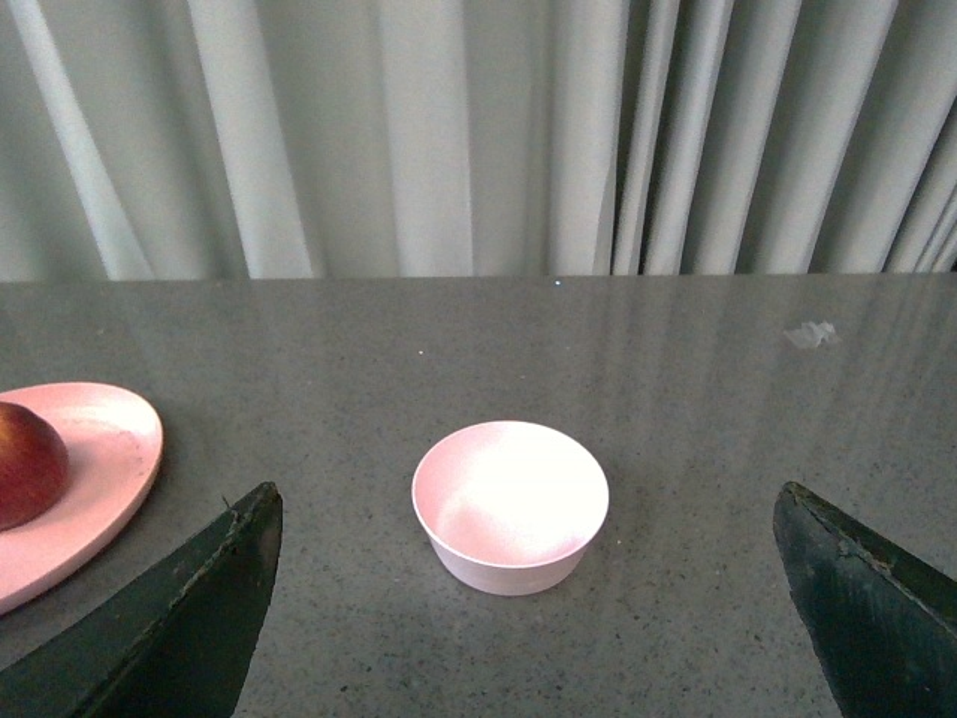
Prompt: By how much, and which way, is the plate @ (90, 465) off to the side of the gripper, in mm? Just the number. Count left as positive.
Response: 294

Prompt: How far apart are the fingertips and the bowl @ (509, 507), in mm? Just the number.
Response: 314

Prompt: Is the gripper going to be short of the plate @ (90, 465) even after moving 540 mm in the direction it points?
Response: no

